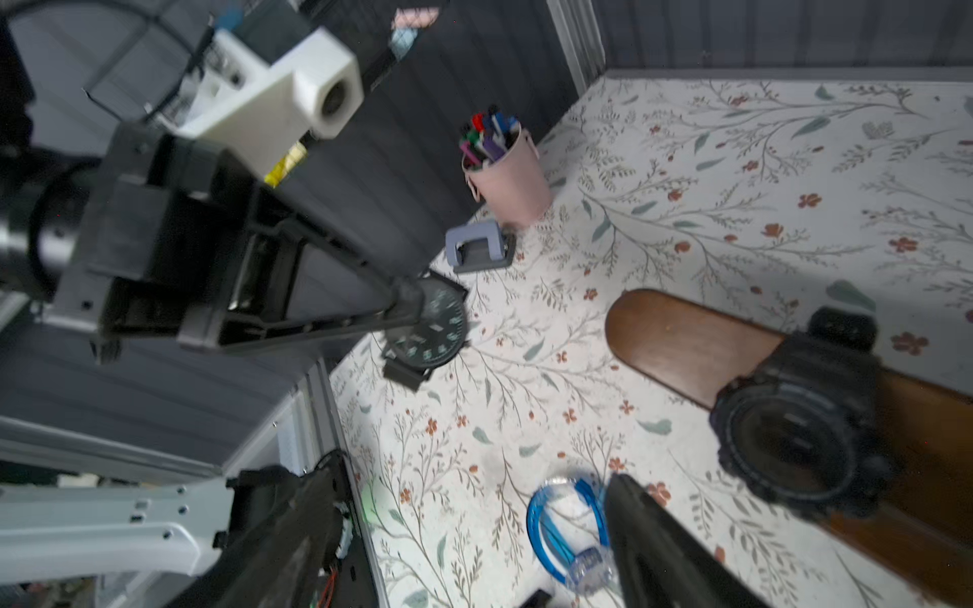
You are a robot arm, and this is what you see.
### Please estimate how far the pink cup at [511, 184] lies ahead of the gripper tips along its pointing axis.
42.3 centimeters

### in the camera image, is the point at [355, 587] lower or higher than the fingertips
Lower

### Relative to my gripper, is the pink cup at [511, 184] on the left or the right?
Right

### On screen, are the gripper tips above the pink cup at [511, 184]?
No

